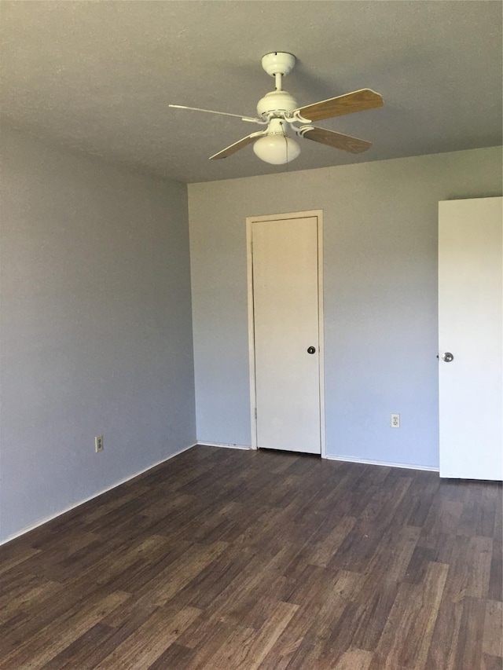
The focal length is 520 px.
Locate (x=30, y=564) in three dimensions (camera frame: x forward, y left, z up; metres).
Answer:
(2.80, 1.20, -1.24)

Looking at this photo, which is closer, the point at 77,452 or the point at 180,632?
the point at 180,632

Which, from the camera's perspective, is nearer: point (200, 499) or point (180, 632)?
point (180, 632)

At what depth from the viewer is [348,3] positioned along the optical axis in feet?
5.94

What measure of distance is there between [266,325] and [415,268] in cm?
136

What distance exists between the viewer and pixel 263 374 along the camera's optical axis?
4668 millimetres

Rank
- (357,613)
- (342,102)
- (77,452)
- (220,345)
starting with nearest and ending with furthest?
(342,102) < (357,613) < (77,452) < (220,345)

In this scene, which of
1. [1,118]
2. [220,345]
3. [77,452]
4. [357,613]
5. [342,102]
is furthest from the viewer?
[220,345]

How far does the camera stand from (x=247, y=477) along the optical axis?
4.07 m

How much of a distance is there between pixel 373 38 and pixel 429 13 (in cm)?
24

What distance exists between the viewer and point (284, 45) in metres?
2.08

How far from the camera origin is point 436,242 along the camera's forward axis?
3977 mm

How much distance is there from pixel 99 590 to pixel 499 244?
10.8 ft

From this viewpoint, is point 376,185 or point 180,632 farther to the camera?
point 376,185

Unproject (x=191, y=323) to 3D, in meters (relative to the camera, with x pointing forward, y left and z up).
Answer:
(4.88, 0.57, 0.11)

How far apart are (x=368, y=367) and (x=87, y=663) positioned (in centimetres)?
292

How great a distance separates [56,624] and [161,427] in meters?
2.22

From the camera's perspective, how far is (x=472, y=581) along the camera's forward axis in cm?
254

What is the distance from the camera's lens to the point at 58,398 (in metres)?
3.39

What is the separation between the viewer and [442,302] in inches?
148

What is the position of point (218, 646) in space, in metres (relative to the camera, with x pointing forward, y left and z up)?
(2.12, 0.14, -1.28)

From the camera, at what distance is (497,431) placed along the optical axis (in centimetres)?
373

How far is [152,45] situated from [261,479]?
3026 mm
